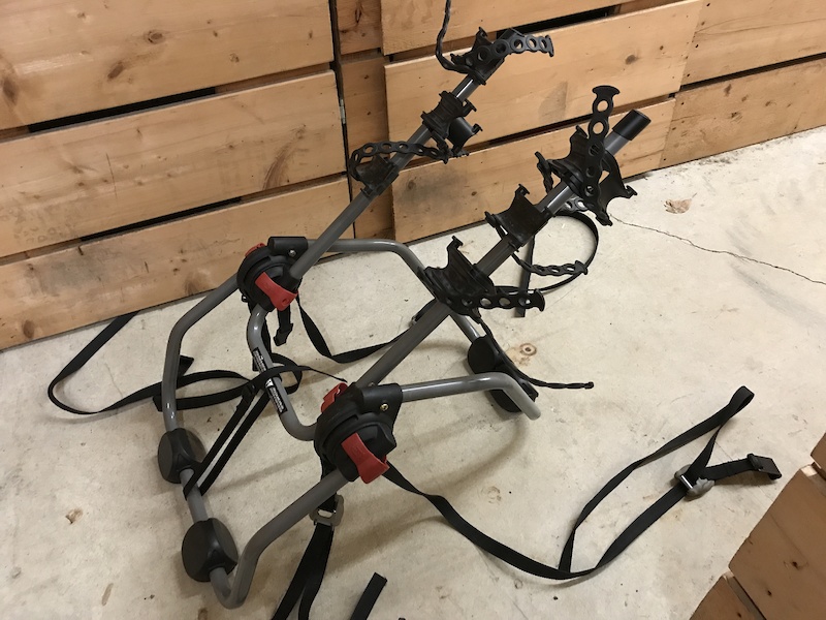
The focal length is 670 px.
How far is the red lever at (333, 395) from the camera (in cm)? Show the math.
Edges: (320, 411), (347, 384)
Real size ≈ 5.9 cm
Size in the image = √((347 − 320)² + (411 − 384)²) = 38 px
Distance from the camera = focal length × real size ÷ size in the image = 670 × 5.9 ÷ 38 = 104.0 cm
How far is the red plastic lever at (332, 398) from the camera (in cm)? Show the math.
Edges: (346, 383), (320, 410)
Real size ≈ 5.8 cm
Size in the image = √((346 − 320)² + (410 − 383)²) = 37 px
Distance from the camera = focal length × real size ÷ size in the image = 670 × 5.8 ÷ 37 = 105.0 cm
